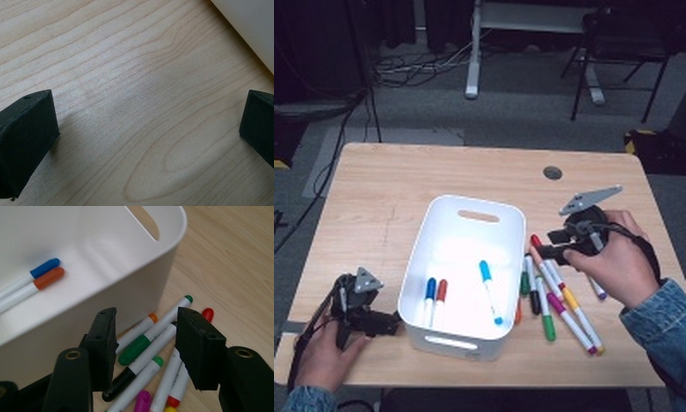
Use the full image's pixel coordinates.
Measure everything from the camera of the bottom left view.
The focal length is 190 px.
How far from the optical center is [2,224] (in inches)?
8.67

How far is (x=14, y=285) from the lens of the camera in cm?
26.5

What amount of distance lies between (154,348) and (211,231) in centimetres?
23.1

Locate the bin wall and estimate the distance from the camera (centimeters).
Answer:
[78,321], 13.7 centimeters

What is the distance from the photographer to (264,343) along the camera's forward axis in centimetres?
25.5

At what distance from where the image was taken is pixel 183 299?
10.27 inches

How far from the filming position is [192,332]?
0.082m

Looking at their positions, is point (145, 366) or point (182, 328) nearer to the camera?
point (182, 328)

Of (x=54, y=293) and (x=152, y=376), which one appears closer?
(x=152, y=376)

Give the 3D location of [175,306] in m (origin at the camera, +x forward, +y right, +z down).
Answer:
(0.258, 0.053, -0.003)

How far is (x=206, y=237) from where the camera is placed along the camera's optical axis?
12.67 inches

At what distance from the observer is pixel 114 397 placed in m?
0.218

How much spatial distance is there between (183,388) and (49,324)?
17.4 cm

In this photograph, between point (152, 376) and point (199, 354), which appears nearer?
point (199, 354)

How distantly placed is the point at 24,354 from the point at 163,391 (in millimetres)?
155

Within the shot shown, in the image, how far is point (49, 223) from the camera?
25.3 centimetres

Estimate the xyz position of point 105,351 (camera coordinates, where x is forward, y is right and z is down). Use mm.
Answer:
(72, -12, 17)
